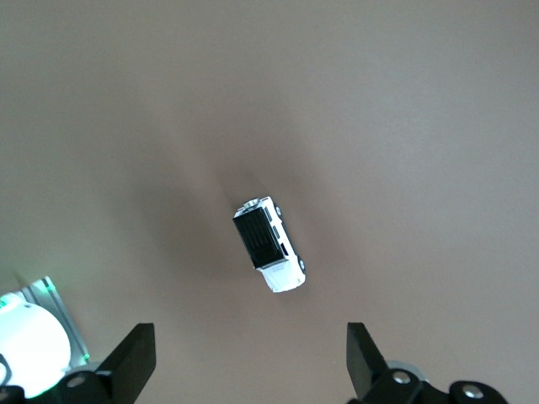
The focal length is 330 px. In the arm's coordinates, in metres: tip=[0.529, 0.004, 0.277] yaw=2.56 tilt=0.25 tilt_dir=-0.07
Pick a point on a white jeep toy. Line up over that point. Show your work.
White jeep toy: at (258, 223)
Going straight down, the gripper lands at: (310, 207)
Gap right in the picture ≈ -0.058 m
Gap up in the picture ≈ -0.010 m
Picture right, in the arm's axes = (cos(yaw), sin(yaw)) = (cos(2.56), sin(2.56)) = (-0.836, 0.549)
Picture up, in the arm's axes = (-sin(yaw), cos(yaw)) = (-0.549, -0.836)
Move = gap right × picture right + gap up × picture up = -0.058 × (-0.836, 0.549) + (-0.010) × (-0.549, -0.836) = (0.054, -0.023) m
Target = tip + move = (0.529, 0.004) + (0.054, -0.023) = (0.583, -0.019) m
Length of the move = √(0.054² + (-0.023)²) = 0.059 m
Lined up before the move (within 0.02 m)? 0.059 ≥ 0.02, so no
